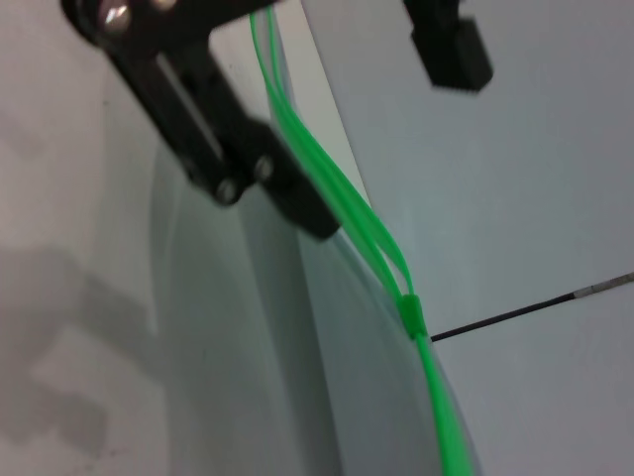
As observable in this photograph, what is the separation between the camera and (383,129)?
1.563 ft

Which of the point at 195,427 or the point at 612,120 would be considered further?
the point at 612,120

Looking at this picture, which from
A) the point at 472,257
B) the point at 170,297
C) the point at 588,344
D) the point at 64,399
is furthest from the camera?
the point at 472,257

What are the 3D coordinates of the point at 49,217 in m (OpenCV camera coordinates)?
(-0.122, -0.010, 0.268)

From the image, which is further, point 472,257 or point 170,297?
point 472,257

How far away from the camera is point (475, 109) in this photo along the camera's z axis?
42.8 centimetres

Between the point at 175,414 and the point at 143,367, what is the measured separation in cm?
2.6

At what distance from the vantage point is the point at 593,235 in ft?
1.191

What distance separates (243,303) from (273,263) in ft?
0.128

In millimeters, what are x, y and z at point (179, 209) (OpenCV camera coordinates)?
(-77, -16, 323)

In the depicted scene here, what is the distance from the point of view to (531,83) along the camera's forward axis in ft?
1.325

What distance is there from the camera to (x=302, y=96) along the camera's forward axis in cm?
45.0

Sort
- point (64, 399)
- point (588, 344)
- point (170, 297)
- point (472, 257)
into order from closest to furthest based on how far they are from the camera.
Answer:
point (64, 399) < point (170, 297) < point (588, 344) < point (472, 257)

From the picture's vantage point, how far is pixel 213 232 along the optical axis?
334mm

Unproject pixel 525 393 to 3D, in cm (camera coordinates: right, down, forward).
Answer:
(12.7, 9.7, 38.1)

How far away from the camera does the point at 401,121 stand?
1.533 feet

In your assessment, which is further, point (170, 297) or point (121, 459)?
point (170, 297)

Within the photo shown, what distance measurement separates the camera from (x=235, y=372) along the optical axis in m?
0.310

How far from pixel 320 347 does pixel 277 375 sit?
0.038 m

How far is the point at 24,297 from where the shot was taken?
9.77 inches

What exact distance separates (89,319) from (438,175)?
0.892ft

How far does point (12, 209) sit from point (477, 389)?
30.3cm

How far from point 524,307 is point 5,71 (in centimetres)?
31.7
